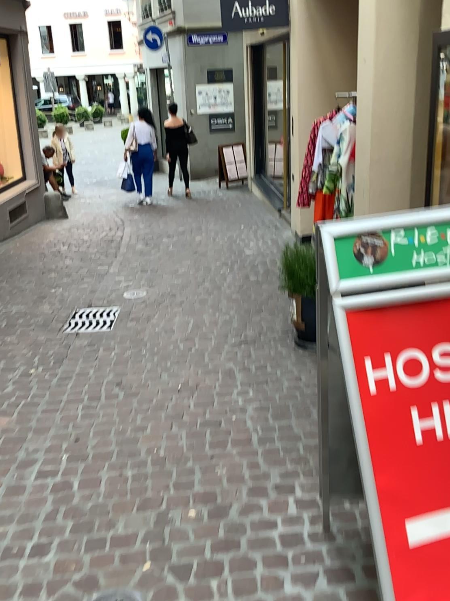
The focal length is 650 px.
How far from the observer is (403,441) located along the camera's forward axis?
1.76 meters

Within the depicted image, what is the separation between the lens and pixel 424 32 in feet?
8.80

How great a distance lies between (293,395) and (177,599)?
5.03 ft

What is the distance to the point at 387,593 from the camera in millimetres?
1686

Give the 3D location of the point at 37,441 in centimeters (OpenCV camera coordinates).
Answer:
(-90, 67, 310)

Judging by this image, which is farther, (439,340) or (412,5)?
(412,5)

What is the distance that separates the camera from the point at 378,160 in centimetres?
368

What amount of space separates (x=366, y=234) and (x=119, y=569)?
1.39 meters

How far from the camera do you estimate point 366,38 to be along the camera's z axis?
362cm

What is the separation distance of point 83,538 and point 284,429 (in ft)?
3.56

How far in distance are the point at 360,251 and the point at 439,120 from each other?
3.81 ft

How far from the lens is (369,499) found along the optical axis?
1.71 meters

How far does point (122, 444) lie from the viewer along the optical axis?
301 centimetres

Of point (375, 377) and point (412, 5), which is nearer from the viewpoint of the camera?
point (375, 377)

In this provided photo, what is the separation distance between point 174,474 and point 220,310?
7.45 ft

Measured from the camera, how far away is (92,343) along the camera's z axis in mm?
4341

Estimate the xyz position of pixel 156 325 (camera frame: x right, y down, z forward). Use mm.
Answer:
(-492, 178, 4639)

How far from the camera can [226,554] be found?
2223 mm

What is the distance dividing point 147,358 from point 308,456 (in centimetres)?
151

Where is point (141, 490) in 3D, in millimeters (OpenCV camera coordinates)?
(-341, 768, 2645)
